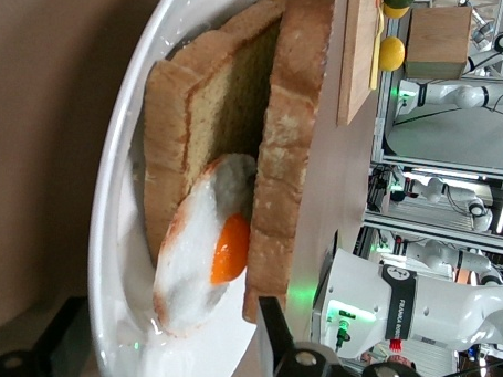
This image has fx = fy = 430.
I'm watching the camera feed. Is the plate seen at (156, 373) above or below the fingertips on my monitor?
below
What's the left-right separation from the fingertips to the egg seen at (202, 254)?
right 1.1cm
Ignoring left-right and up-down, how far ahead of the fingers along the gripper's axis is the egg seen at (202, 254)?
1.3cm
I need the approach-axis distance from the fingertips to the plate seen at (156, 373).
1.7cm
